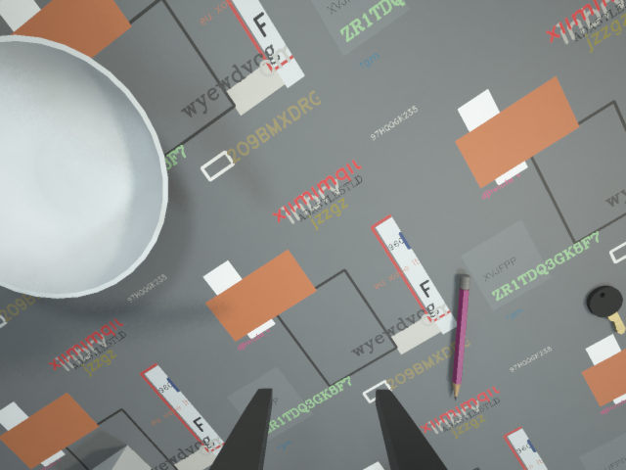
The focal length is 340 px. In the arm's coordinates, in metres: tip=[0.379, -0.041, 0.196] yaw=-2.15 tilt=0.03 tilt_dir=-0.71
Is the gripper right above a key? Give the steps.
Key: pixel (606, 305)
Spot straight below the gripper: (318, 300)
Gap right in the picture ≈ 0.222 m
Gap up in the picture ≈ -0.002 m
Picture right, in the arm's axes = (cos(yaw), sin(yaw)) = (cos(-2.15), sin(-2.15)) = (-0.547, -0.837)
Picture up, in the arm's axes = (-sin(yaw), cos(yaw)) = (0.837, -0.547)
Move = gap right × picture right + gap up × picture up = 0.222 × (-0.547, -0.837) + (-0.002) × (0.837, -0.547) = (-0.123, -0.185) m
New position = tip + move = (0.379, -0.041) + (-0.123, -0.185) = (0.256, -0.226) m
Length of the move = √((-0.123)² + (-0.185)²) = 0.222 m
Lined up (within 0.02 m)? 0.222 ≥ 0.02, so no
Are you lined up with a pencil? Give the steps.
Pencil: pixel (461, 332)
Spot straight below the gripper: (318, 300)
Gap right in the picture ≈ 0.110 m
Gap up in the picture ≈ -0.022 m
Picture right, in the arm's axes = (cos(yaw), sin(yaw)) = (cos(-2.15), sin(-2.15)) = (-0.547, -0.837)
Picture up, in the arm's axes = (-sin(yaw), cos(yaw)) = (0.837, -0.547)
Move = gap right × picture right + gap up × picture up = 0.110 × (-0.547, -0.837) + (-0.022) × (0.837, -0.547) = (-0.079, -0.080) m
New position = tip + move = (0.379, -0.041) + (-0.079, -0.080) = (0.300, -0.121) m
Length of the move = √((-0.079)² + (-0.080)²) = 0.112 m
Lined up (within 0.02 m)? 0.112 ≥ 0.02, so no
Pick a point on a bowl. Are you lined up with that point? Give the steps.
Bowl: pixel (72, 172)
Spot straight below the gripper: (318, 300)
Gap right in the picture ≈ -0.172 m
Gap up in the picture ≈ 0.095 m
Picture right, in the arm's axes = (cos(yaw), sin(yaw)) = (cos(-2.15), sin(-2.15)) = (-0.547, -0.837)
Picture up, in the arm's axes = (-sin(yaw), cos(yaw)) = (0.837, -0.547)
Move = gap right × picture right + gap up × picture up = -0.172 × (-0.547, -0.837) + 0.095 × (0.837, -0.547) = (0.174, 0.092) m
New position = tip + move = (0.379, -0.041) + (0.174, 0.092) = (0.553, 0.051) m
Length of the move = √(0.174² + 0.092²) = 0.197 m
Lined up (within 0.02 m)? 0.197 ≥ 0.02, so no
